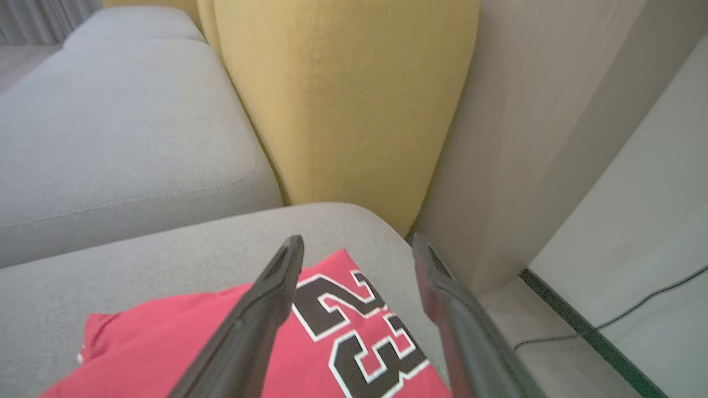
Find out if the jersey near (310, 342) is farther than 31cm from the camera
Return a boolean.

false

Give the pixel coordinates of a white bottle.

I'd need a view that shows the white bottle, and this one doesn't.

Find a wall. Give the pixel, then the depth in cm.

(526, 139), 44cm

